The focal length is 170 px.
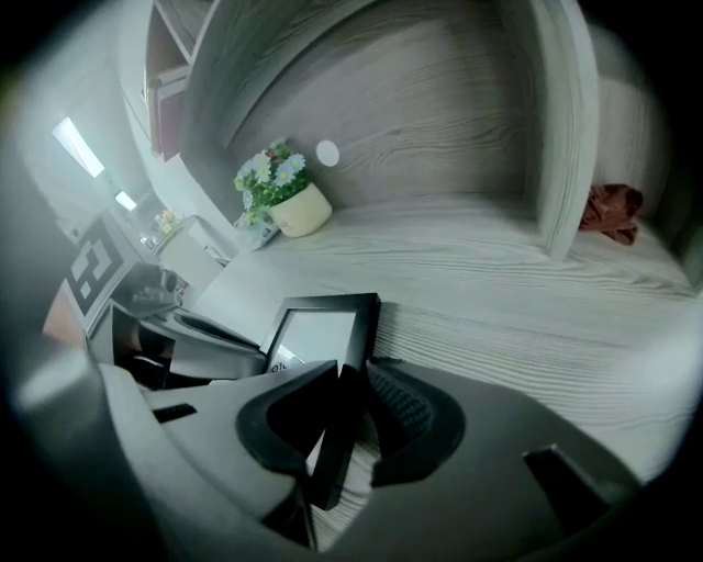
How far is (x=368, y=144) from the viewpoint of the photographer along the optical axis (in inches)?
8.53

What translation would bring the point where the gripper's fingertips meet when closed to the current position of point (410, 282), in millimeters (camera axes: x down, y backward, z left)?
(-48, -41, -61)

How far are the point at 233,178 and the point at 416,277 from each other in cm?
54.7

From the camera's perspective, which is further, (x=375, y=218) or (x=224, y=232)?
(x=224, y=232)

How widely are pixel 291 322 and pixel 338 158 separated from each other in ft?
0.920

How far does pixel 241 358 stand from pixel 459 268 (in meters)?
0.201

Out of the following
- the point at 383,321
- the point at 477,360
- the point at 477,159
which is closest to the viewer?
the point at 477,360

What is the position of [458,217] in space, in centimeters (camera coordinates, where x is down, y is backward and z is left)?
(-7.3, -17.6, -13.1)

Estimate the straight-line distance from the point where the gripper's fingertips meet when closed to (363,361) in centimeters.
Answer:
2.0

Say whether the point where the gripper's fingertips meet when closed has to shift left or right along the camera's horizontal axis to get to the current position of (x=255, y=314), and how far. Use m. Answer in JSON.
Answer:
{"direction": "left", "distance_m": 0.134}

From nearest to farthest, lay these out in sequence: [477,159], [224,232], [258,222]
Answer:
[477,159] → [258,222] → [224,232]

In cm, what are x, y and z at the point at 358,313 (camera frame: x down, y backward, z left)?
(3.1, -13.8, -0.6)

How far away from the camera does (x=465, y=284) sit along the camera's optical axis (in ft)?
0.398

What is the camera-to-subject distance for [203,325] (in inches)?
5.26

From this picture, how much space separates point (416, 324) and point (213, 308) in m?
0.408

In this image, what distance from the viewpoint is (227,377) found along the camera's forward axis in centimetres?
9.9

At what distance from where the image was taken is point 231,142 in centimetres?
30.9

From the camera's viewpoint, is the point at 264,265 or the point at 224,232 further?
the point at 224,232

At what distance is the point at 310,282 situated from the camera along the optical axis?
213mm

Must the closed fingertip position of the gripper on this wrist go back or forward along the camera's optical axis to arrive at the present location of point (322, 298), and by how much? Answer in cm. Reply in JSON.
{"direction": "forward", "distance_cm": 5.7}

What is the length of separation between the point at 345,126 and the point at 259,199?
19.2cm

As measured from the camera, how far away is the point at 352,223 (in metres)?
0.276

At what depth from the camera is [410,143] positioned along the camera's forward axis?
7.39 inches

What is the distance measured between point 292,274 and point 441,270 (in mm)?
202

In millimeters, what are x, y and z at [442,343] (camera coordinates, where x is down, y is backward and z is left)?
(46, -102, -62)

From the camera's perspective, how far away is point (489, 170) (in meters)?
0.158

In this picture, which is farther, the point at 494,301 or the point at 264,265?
the point at 264,265
